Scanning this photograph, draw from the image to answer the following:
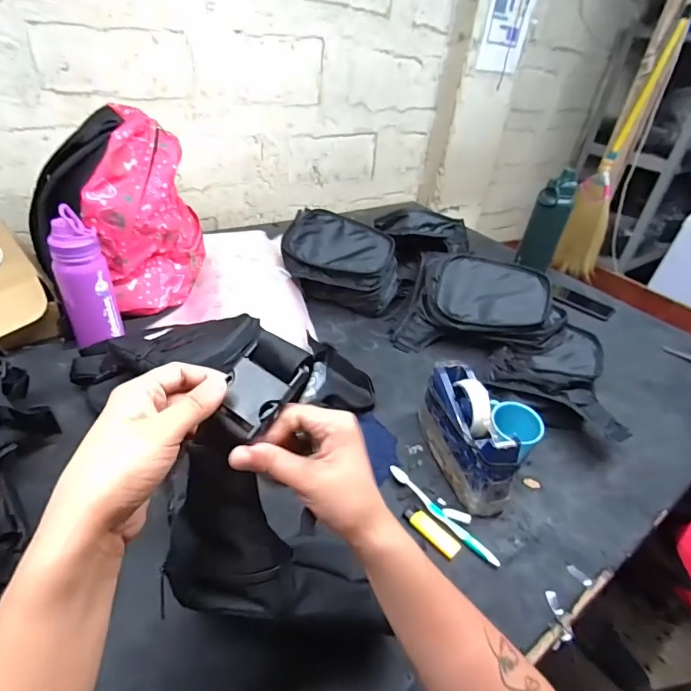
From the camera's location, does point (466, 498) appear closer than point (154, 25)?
Yes

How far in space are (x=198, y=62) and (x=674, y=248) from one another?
180.0cm

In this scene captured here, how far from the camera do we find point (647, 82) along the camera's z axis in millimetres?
1518

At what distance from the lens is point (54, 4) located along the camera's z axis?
87.1 centimetres

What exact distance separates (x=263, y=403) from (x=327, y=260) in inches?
26.50

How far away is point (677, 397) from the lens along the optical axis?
844mm

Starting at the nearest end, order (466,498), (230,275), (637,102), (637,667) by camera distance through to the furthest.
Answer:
1. (466,498)
2. (230,275)
3. (637,667)
4. (637,102)

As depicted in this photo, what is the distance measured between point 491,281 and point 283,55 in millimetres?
840

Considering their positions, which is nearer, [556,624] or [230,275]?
[556,624]

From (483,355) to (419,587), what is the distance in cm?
63.5

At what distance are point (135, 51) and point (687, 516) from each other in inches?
58.80

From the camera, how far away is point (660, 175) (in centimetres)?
184.7

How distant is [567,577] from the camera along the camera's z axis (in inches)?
21.27

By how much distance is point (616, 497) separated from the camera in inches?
25.57

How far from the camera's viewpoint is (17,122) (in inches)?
37.36

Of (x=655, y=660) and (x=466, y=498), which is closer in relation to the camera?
(x=466, y=498)

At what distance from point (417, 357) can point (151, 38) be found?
94.0 centimetres

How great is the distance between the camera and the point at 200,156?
118.0 cm

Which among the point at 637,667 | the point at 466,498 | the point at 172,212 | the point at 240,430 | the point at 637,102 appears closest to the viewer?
the point at 240,430

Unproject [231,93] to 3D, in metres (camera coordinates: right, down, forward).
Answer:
(-0.300, -0.664, 1.142)

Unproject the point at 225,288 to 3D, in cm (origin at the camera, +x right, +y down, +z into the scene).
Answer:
(-25.4, -12.1, 91.9)

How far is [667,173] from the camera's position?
1805 mm

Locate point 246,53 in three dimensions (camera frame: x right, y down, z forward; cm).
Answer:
(-25.6, -75.2, 111.3)
